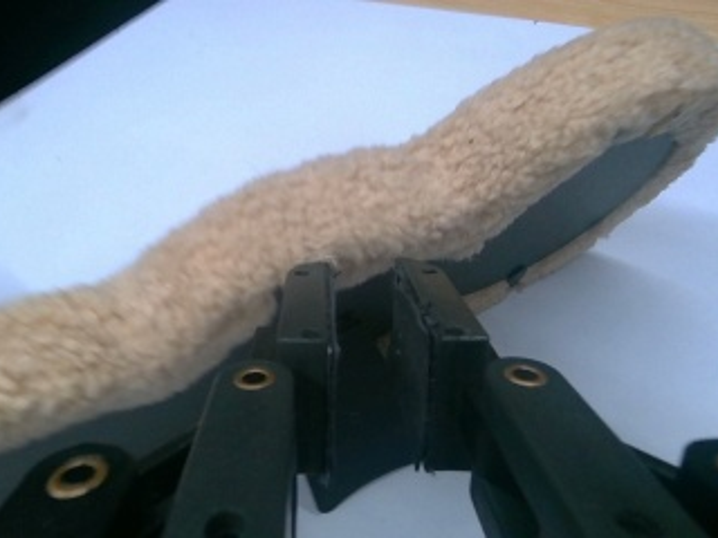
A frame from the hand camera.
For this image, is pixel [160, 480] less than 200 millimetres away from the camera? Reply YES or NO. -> YES
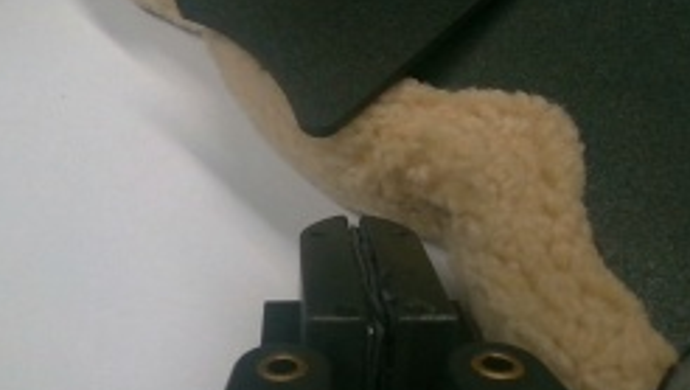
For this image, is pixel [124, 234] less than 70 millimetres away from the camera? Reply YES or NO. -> NO
